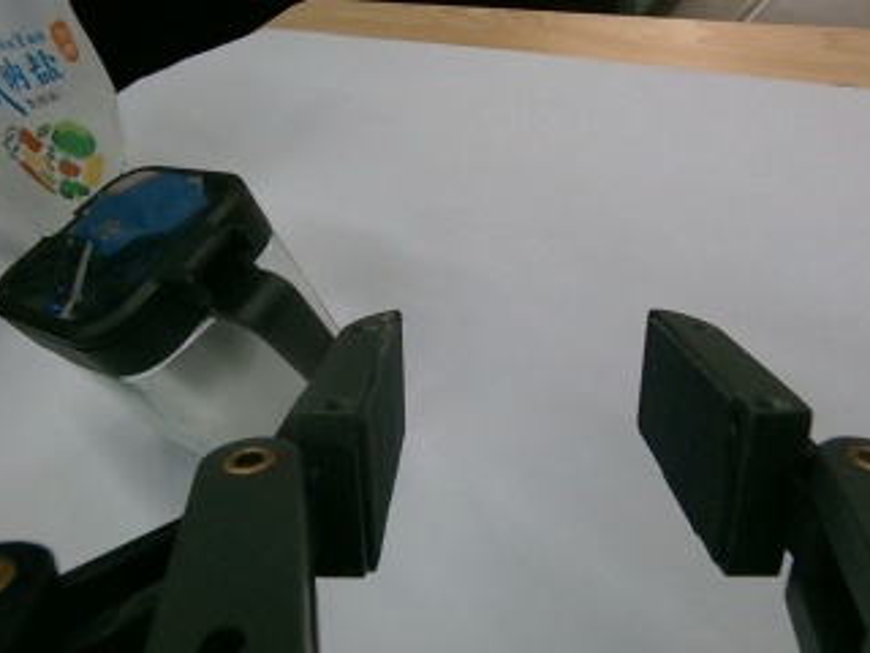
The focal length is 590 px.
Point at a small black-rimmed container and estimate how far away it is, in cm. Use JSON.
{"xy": [159, 292], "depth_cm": 16.7}
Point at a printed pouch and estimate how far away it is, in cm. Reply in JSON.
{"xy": [9, 88], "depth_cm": 28.0}
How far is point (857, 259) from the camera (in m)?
0.219
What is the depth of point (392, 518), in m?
0.199
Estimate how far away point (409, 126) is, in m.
0.364
